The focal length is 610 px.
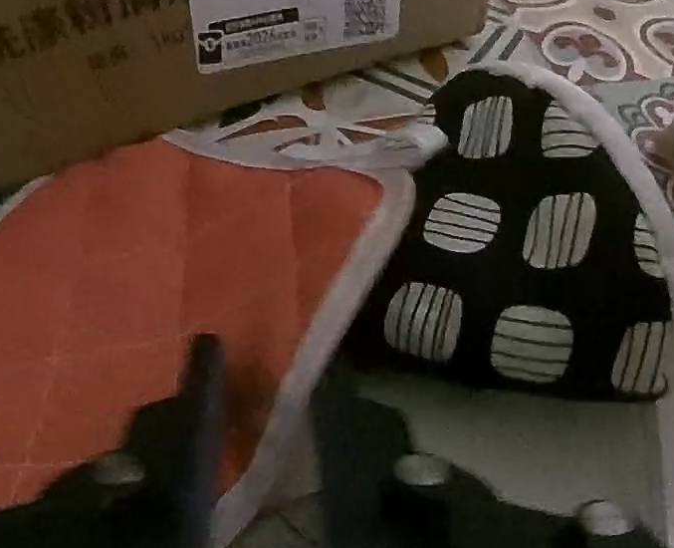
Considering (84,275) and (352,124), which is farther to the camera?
(352,124)

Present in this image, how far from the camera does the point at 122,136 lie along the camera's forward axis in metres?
0.198

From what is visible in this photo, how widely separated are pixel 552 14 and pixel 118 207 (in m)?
0.201

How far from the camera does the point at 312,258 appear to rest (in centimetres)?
13.0

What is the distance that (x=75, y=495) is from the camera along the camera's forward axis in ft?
0.244

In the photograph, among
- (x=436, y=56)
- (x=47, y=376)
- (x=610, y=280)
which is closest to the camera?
(x=610, y=280)

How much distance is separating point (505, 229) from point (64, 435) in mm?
105

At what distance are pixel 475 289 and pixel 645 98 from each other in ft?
0.454

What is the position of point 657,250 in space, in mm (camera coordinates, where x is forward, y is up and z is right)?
(107, 3, 62)

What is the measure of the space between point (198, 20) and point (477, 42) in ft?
0.383

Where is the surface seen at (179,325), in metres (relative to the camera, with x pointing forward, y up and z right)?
(0.132, -0.012, -0.034)

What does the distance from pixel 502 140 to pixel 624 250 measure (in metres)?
0.042

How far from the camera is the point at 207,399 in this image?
0.100 meters

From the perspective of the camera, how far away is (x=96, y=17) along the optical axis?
16.0 cm

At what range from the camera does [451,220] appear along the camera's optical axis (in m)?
0.137

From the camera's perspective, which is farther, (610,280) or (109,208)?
(109,208)

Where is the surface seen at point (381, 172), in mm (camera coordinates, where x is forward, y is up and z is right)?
(143, 24, 11)

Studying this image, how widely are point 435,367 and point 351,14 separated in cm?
12.7

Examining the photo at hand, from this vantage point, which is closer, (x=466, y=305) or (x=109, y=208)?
(x=466, y=305)

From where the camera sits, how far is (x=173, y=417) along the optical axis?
0.094m

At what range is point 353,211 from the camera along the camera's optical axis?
136 mm

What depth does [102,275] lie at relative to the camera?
151mm

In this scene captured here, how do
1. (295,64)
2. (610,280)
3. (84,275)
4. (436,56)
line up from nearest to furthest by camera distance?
(610,280) → (84,275) → (295,64) → (436,56)
